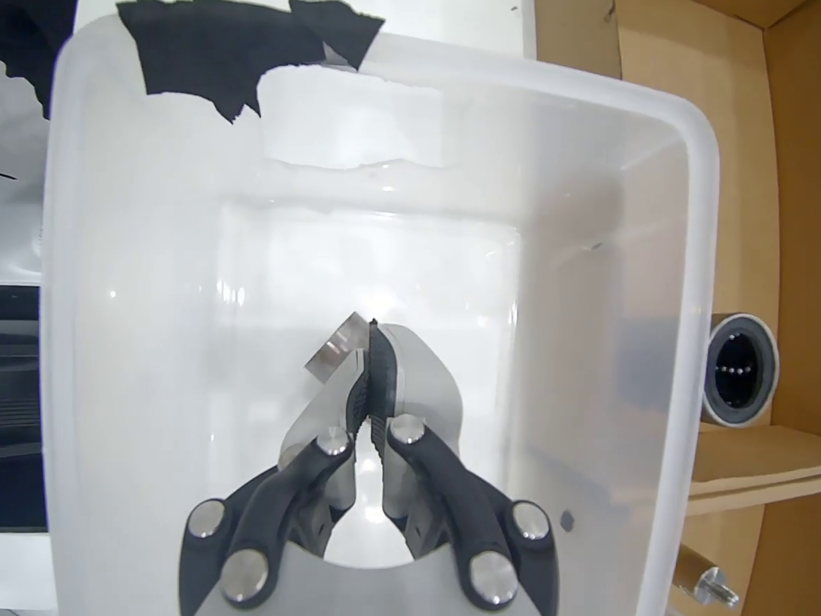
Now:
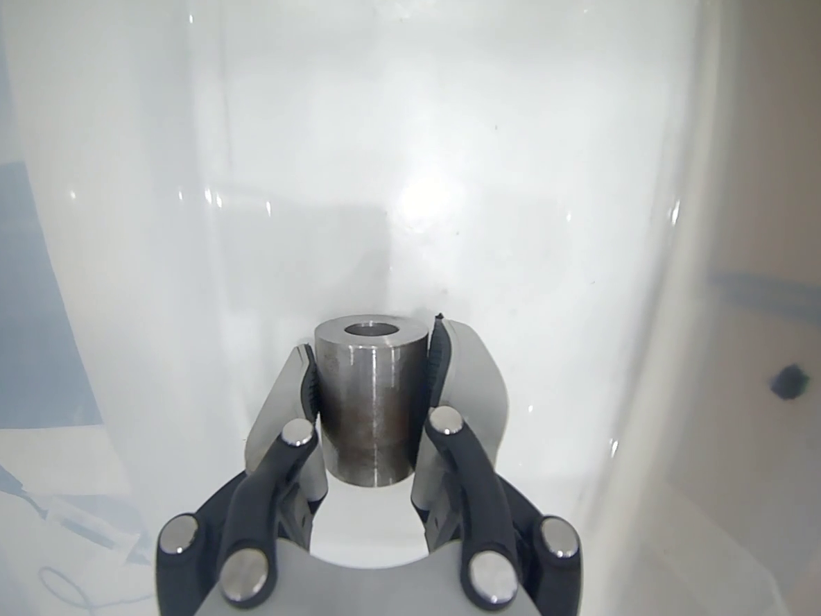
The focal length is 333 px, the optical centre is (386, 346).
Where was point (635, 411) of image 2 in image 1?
hidden
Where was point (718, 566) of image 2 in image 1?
out of view
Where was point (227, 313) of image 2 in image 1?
[198, 467]
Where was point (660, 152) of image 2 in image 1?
[487, 373]
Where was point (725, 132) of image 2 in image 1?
[525, 364]
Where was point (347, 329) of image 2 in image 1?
hidden
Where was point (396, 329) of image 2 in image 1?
hidden
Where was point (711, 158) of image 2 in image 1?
[519, 377]
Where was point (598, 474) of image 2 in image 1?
hidden
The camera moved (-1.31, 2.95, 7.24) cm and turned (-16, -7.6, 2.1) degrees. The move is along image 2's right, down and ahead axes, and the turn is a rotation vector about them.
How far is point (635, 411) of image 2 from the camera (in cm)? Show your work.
Match in image 1: hidden, so can't triangulate
Estimated depth ≈ 14.3 cm
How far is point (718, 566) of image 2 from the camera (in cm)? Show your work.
Match in image 1: out of view, so can't triangulate
Estimated depth ≈ 11.4 cm
